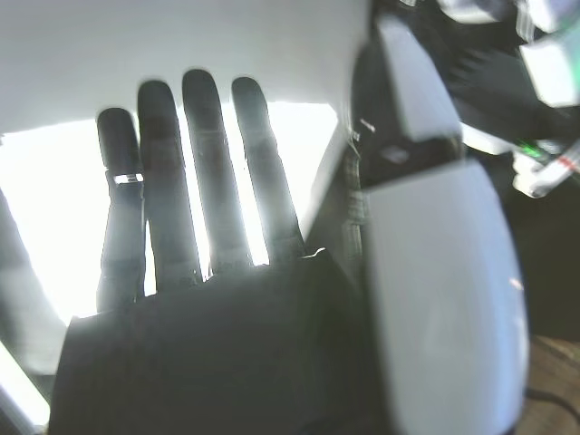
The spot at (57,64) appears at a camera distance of 31.5 centimetres.
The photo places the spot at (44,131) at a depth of 33.9 centimetres.
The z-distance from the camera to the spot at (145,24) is 35.2 centimetres.
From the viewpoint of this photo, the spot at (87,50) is 32.6 centimetres away.
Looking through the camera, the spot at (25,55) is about 29.3 centimetres away.
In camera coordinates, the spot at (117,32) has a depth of 33.7 centimetres.
